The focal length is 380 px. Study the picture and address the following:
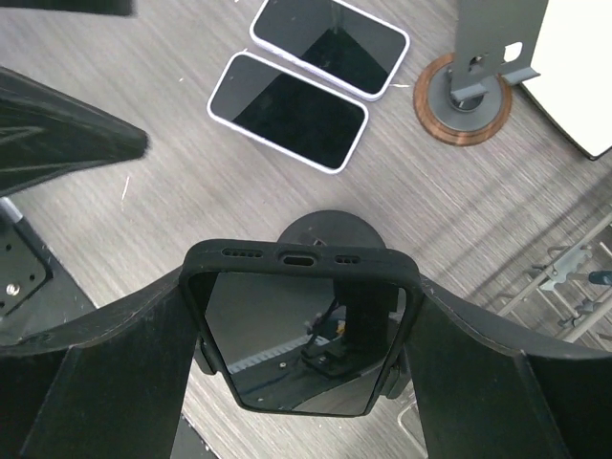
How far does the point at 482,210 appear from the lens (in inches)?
14.03

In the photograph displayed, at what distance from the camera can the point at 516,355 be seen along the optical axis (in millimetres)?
61

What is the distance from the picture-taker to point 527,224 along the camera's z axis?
35.3 centimetres

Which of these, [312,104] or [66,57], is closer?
[312,104]

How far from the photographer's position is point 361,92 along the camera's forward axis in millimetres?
360

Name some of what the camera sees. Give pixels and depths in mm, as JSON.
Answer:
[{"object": "black case", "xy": [301, 330], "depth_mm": 126}]

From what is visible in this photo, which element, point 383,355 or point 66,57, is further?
point 66,57

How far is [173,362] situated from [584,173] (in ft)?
1.316

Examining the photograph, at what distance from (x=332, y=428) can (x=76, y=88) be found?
429 mm

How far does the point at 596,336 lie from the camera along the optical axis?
333 mm

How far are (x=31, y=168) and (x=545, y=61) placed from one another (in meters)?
0.414

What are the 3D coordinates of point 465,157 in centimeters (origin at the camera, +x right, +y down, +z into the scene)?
(15.3, -7.0, 36.1)

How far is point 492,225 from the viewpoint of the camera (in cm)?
35.5

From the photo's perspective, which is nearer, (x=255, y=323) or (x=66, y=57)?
(x=255, y=323)

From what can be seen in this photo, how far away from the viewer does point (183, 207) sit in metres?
0.373

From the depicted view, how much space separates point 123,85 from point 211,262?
36.1 cm

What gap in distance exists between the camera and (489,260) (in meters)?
0.353

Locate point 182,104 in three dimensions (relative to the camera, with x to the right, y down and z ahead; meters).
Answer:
(-0.128, -0.127, 0.381)
